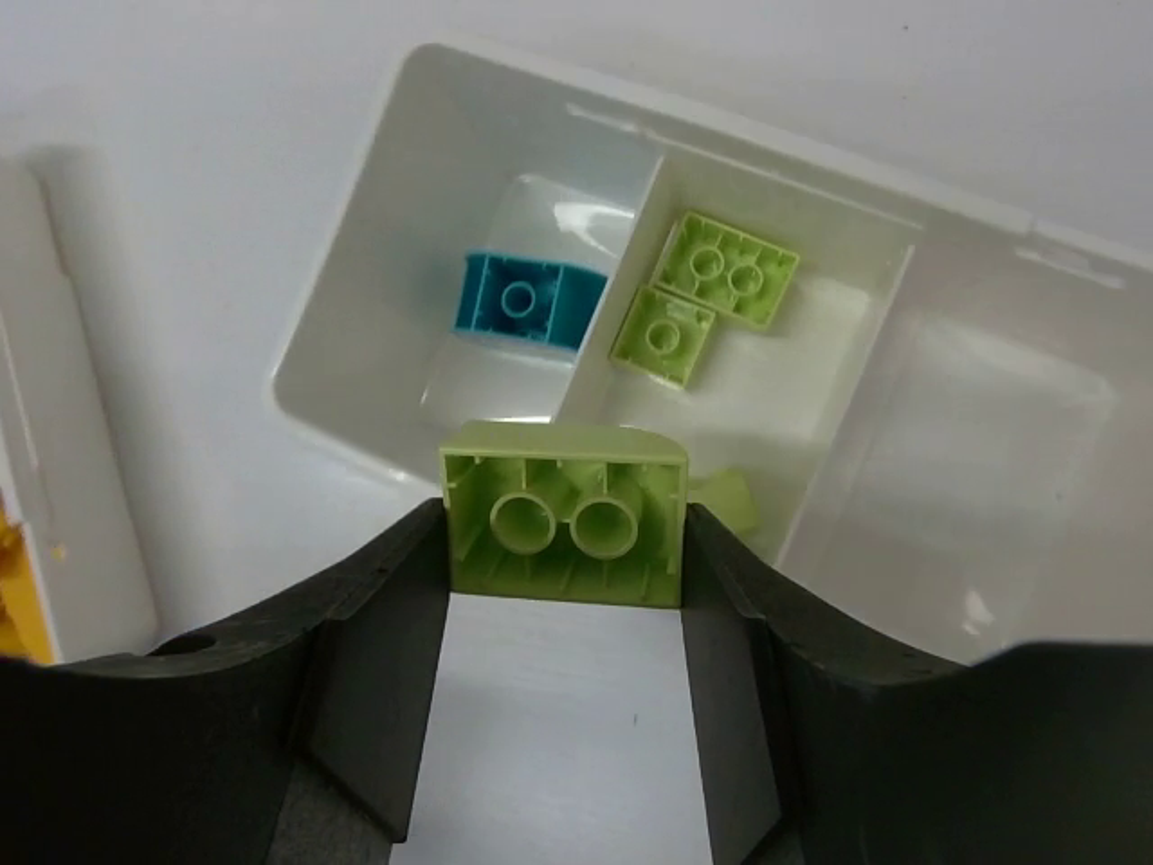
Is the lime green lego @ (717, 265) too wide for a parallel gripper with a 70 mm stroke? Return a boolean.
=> false
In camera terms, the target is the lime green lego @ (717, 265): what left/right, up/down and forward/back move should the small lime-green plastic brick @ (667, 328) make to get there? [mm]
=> 20 right / 24 up / 1 back
